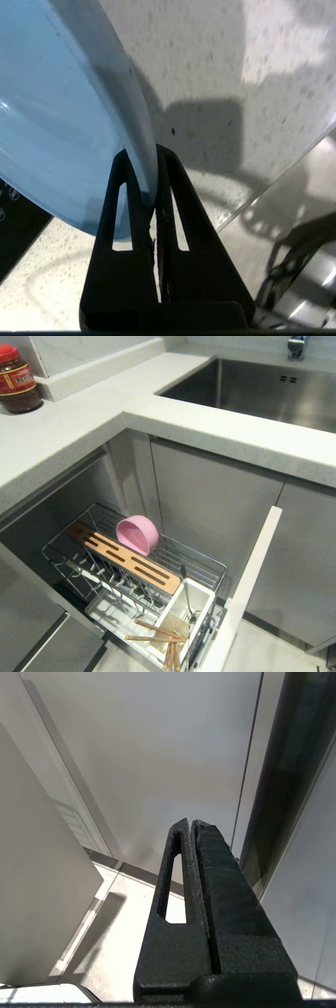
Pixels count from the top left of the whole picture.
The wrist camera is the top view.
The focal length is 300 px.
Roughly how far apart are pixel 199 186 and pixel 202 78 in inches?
2.96

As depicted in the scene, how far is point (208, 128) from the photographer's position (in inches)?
8.48

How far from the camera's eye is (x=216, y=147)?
0.707 feet

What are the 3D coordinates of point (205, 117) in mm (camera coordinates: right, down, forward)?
(25, -34, 215)

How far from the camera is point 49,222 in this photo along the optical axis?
0.26 m

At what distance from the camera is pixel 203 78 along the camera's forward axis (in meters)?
0.21

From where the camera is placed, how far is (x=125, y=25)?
0.22 meters

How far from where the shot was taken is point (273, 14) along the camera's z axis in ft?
0.63

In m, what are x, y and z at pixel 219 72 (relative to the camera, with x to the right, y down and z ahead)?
(0.033, -0.062, 0.208)

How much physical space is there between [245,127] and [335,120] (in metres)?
0.05

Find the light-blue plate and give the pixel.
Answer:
(7, 102)

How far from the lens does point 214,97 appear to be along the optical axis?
0.694 ft

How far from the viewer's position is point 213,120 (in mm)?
214

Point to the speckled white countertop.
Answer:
(230, 69)
